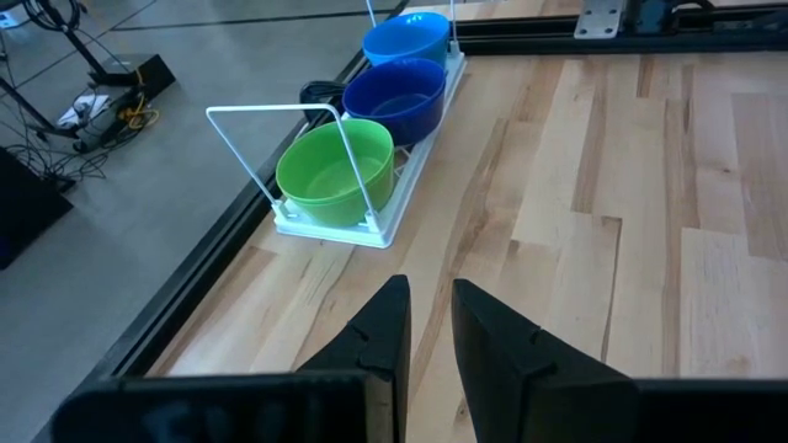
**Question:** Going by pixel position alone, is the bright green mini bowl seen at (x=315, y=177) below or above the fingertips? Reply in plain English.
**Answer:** In the image, the bright green mini bowl seen at (x=315, y=177) is above the fingertips.

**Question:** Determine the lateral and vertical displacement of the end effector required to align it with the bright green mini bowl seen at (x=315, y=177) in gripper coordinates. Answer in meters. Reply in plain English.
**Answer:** Move the gripper 0.10m to the left and 0.05m down.

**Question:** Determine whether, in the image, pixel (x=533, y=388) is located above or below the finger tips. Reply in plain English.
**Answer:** Pixel (x=533, y=388) appears below the finger tips in the image.

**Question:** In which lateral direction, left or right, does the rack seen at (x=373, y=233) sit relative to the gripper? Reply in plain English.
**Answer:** Left.

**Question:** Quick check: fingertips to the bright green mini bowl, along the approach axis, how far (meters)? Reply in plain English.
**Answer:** 0.35m ahead.

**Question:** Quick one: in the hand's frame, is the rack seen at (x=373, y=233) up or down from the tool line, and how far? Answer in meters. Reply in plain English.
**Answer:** The gripper's vertical error to the rack seen at (x=373, y=233), expressed in its own frame, is 0.08m down.

